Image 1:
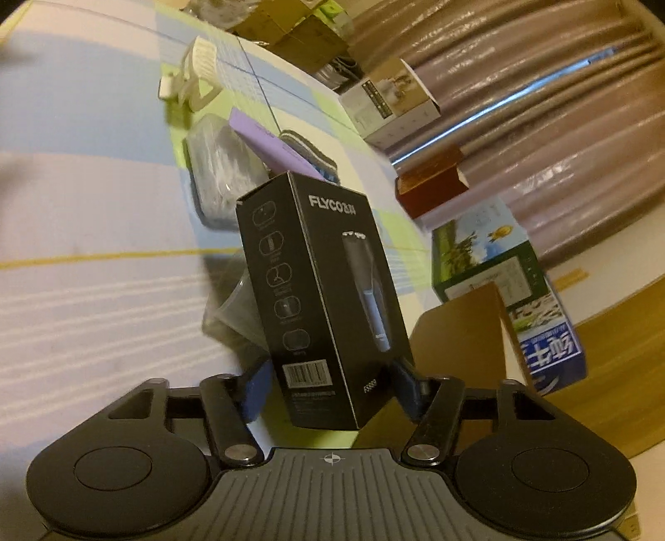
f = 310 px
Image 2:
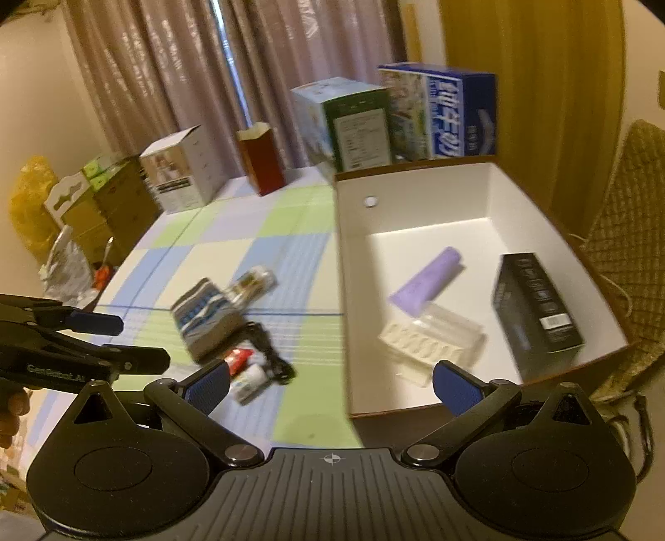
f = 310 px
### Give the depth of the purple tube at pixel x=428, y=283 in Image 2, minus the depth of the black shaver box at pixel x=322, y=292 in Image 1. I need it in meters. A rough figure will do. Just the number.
0.25

